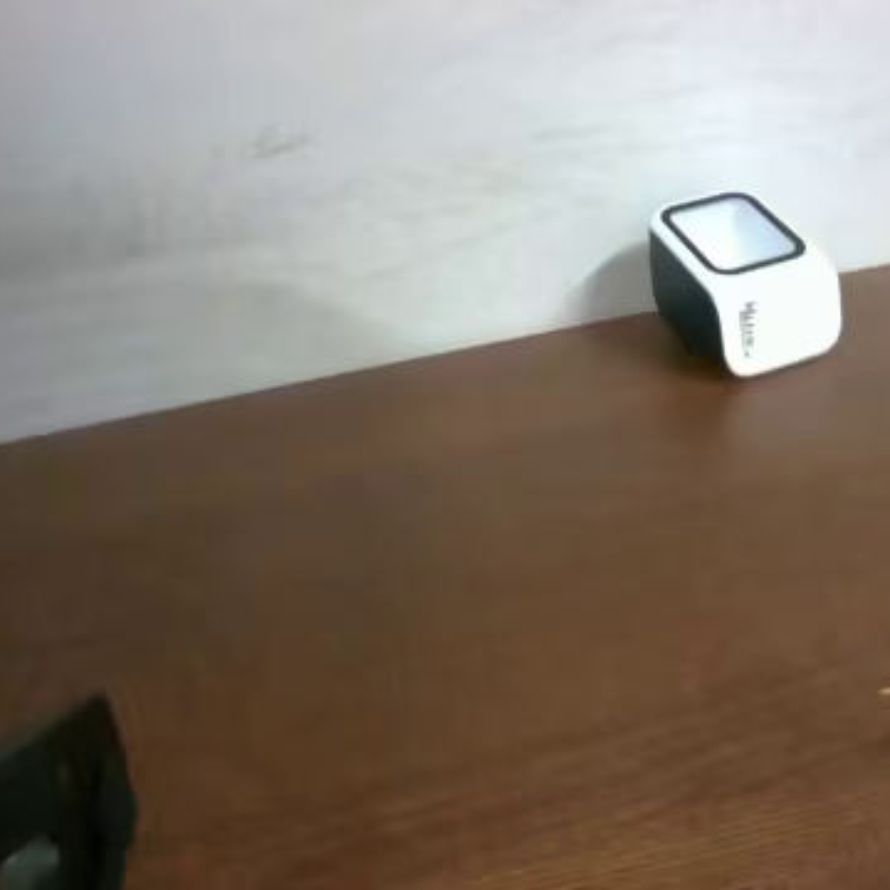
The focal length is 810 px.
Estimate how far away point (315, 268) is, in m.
0.599
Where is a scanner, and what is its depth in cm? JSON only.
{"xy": [745, 280], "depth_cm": 50.4}
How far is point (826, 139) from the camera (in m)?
0.609
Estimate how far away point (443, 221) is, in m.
0.596
